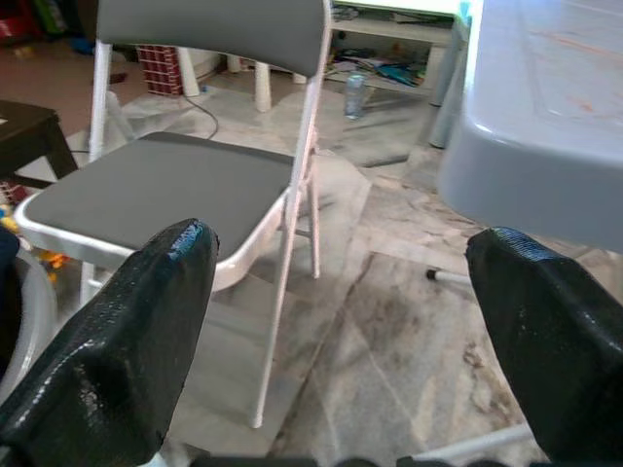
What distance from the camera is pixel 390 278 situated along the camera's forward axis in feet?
3.51

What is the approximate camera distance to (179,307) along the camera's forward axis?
7.7cm

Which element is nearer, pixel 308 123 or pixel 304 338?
pixel 308 123

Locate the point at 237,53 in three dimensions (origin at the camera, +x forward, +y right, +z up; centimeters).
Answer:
(71.3, -13.1, 32.1)

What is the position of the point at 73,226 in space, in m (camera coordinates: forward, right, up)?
(0.594, -0.354, 0.007)

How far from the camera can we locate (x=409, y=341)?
3.054ft

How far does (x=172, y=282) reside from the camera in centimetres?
7.4

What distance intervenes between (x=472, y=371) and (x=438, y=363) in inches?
2.93

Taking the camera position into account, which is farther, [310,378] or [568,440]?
[310,378]

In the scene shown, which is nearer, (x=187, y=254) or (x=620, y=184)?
(x=187, y=254)

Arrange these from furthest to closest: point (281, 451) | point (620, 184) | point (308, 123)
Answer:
point (281, 451)
point (308, 123)
point (620, 184)

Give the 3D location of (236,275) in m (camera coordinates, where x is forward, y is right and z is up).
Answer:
(0.549, -0.102, -0.063)

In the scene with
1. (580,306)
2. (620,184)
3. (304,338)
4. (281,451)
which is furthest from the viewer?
(304,338)

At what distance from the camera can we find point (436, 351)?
0.91 metres

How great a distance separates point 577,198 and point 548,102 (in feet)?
0.20

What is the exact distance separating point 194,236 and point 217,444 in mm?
815

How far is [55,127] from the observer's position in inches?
33.28

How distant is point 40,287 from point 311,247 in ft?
2.40

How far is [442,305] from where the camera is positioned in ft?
3.29

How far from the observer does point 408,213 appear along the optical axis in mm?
1276

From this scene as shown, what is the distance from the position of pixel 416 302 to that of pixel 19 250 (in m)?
0.88

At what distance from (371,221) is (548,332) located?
3.902ft

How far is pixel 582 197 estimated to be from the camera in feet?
0.58
